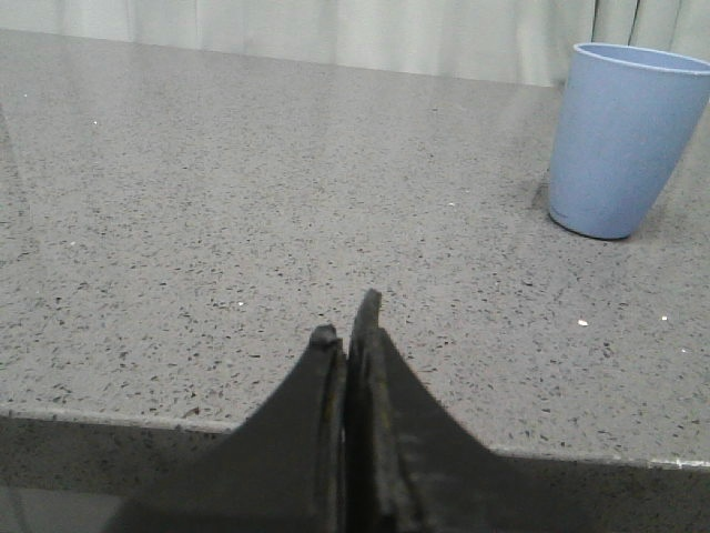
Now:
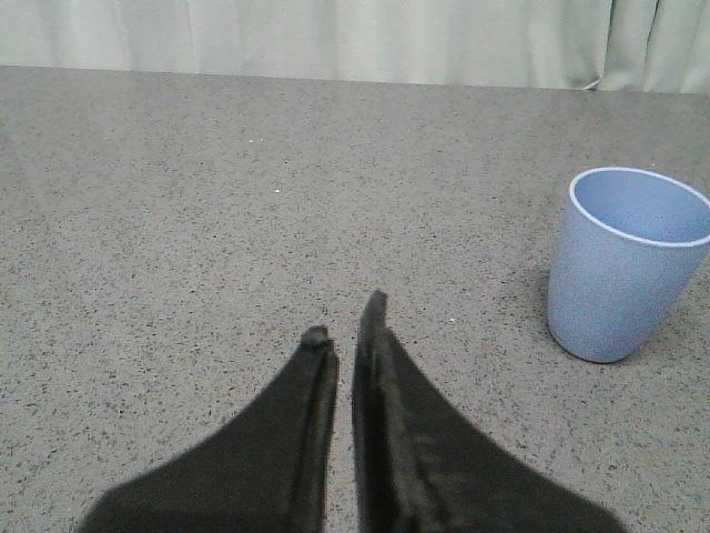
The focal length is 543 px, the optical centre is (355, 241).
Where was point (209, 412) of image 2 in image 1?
[198, 242]
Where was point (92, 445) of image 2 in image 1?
[68, 254]
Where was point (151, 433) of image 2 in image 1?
[134, 250]
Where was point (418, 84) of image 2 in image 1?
[413, 73]
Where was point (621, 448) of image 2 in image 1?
[631, 292]
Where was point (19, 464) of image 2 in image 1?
out of view
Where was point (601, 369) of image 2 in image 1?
[605, 244]
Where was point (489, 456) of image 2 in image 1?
on the gripper
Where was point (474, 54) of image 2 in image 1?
[466, 47]
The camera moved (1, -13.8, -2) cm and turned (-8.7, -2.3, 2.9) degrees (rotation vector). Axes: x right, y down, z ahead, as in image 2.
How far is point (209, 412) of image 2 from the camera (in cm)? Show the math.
Same point in image 1: (198, 242)
Lens distortion: small
Without the rotation = (198, 242) rotated by (8.7, 2.3, -2.9) degrees = (218, 167)
Shift in y = 167 - 412 = -245 px
Pixels from centre = 167 - 241 = -74 px
Depth = (focal length * move down - pixels from centre * move ahead) / shift = (543 * (-13.8) - (-74) * (-2)) / (-245) = (-7493.4 - 148) / (-245) = -7641.4 / (-245) = 31.2 cm
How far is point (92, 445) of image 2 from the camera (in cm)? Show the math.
Same point in image 1: (68, 254)
Lens distortion: small
Without the rotation = (68, 254) rotated by (8.7, 2.3, -2.9) degrees = (93, 186)
Shift in y = 186 - 445 = -259 px
Pixels from centre = 186 - 241 = -55 px
Depth = (focal length * move down - pixels from centre * move ahead) / shift = (543 * (-13.8) - (-55) * (-2)) / (-259) = (-7493.4 - 110) / (-259) = -7603.4 / (-259) = 29.4 cm
